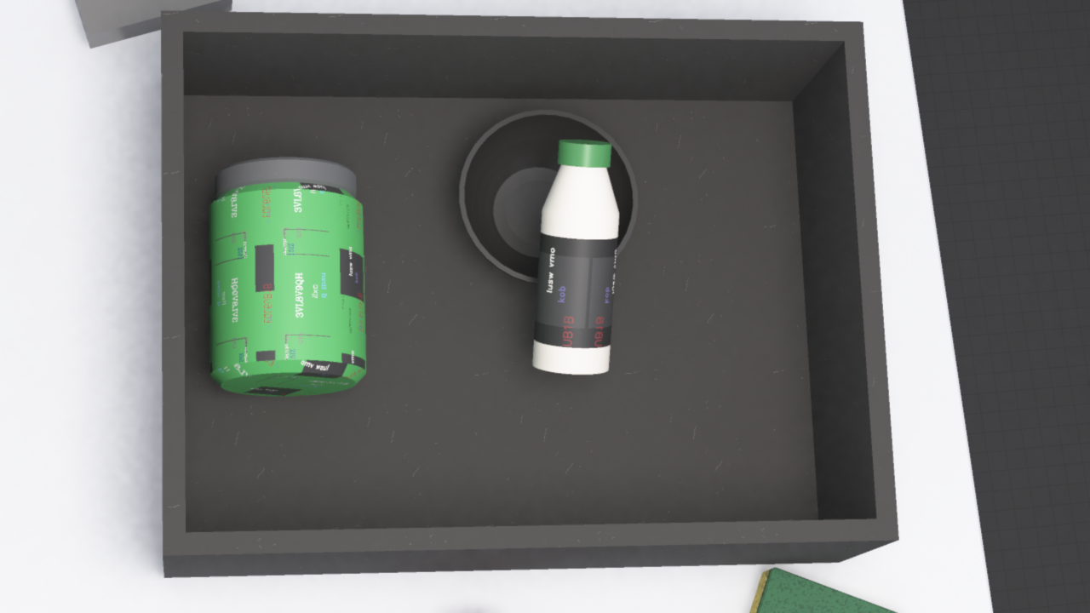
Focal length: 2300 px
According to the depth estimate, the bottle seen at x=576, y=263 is 1.3 metres from the camera.
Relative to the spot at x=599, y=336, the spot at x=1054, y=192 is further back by 1.0 metres.
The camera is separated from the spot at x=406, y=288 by 1.4 metres.
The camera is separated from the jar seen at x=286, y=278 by 1.3 metres.
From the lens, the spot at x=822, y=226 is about 1.4 metres away.
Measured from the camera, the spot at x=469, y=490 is 1.4 metres away.
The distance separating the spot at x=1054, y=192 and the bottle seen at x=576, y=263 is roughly 1.2 metres.
